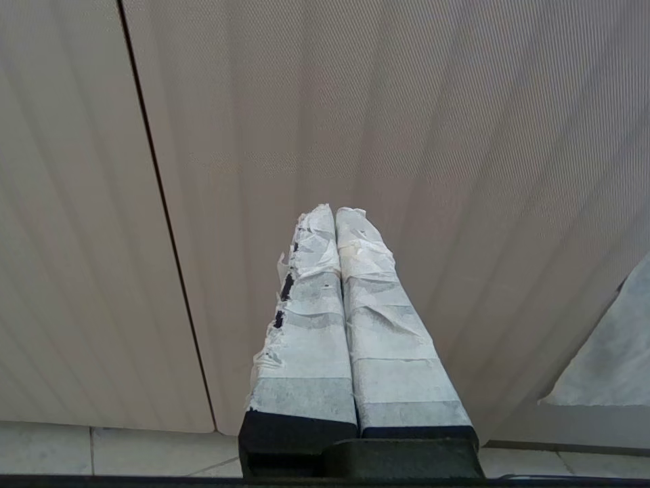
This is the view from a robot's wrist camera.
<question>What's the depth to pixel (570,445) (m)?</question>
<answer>~0.780 m</answer>
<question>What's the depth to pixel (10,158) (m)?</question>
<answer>~0.314 m</answer>
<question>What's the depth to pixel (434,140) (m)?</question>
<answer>~0.316 m</answer>
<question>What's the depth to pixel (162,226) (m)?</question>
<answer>~0.364 m</answer>
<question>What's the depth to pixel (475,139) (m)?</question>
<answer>~0.317 m</answer>
